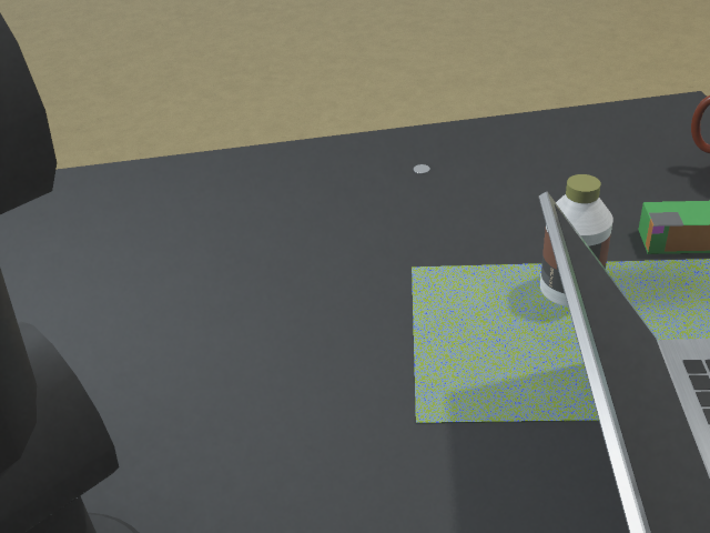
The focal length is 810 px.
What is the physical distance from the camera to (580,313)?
52.7 centimetres

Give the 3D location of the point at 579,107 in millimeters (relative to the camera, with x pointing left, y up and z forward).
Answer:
(-312, 221, 1128)

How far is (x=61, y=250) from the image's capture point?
0.93 metres

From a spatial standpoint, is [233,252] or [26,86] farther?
[233,252]

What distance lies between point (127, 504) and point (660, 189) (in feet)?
2.24

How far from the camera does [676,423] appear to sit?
601 mm

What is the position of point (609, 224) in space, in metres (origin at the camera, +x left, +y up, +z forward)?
(-0.236, 0.039, 0.751)

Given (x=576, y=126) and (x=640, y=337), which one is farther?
(x=576, y=126)

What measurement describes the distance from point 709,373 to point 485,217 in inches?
12.47

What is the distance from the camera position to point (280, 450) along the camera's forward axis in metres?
0.68

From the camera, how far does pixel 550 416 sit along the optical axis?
0.69 meters

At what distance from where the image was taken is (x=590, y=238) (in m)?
0.74

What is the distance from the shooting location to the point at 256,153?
1082 mm

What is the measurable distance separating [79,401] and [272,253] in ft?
1.55

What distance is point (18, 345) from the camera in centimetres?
39.1

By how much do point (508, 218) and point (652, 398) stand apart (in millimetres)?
380

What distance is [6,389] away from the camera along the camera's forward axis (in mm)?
383

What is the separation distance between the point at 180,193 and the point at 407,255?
0.32 meters

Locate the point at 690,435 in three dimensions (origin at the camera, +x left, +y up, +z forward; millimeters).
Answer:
(-259, -130, 625)

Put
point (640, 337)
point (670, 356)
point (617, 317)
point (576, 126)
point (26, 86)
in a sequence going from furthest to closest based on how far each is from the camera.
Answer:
point (576, 126), point (670, 356), point (640, 337), point (617, 317), point (26, 86)

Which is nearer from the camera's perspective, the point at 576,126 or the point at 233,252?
the point at 233,252

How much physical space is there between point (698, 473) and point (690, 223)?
33.4 cm

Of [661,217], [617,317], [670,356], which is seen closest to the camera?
[617,317]
